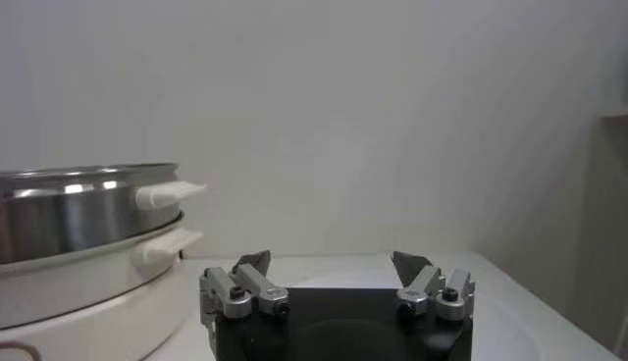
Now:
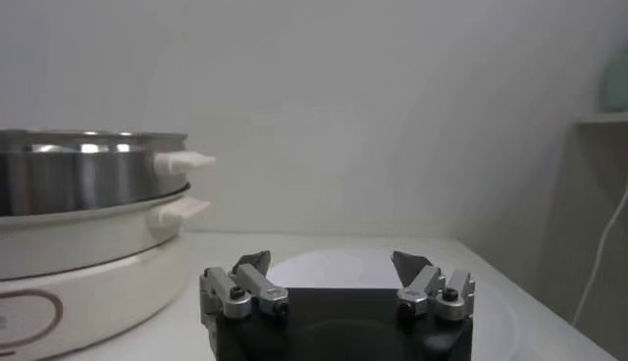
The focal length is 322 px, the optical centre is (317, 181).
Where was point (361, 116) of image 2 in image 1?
[364, 129]
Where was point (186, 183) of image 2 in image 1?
[179, 214]
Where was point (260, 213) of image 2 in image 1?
[267, 236]
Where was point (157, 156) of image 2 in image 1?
[139, 190]
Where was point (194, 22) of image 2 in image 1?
[190, 49]
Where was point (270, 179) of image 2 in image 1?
[274, 200]
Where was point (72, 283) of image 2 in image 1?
[49, 331]
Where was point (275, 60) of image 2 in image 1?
[271, 79]
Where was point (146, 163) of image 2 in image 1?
[129, 198]
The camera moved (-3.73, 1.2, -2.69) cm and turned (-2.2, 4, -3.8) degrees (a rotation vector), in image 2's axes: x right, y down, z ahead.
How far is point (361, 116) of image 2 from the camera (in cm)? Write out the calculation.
Match in image 1: (364, 129)
Lens distortion: small
Without the rotation = (364, 129) rotated by (2.2, -4, 3.8) degrees = (345, 119)
Shift in x = 345 - 361 = -16 px
Pixels from centre = 345 - 317 = 28 px
Depth = (focal length · move right - pixels from centre · move ahead) / shift = (322 · (-3.73) - 28 · (-2.69)) / (-16) = (-1201.06 - (-75.32)) / (-16) = -1125.74 / (-16) = 70.4 cm
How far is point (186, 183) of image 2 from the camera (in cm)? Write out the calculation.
Match in image 1: (179, 214)
Lens distortion: small
Without the rotation = (179, 214) rotated by (2.2, -4, 3.8) degrees = (150, 192)
Shift in x = 150 - 186 = -36 px
Pixels from centre = 150 - 317 = -167 px
Depth = (focal length · move right - pixels from centre · move ahead) / shift = (322 · (-3.73) - (-167) · (-2.69)) / (-36) = (-1201.06 - 449.23) / (-36) = -1650.29 / (-36) = 45.8 cm
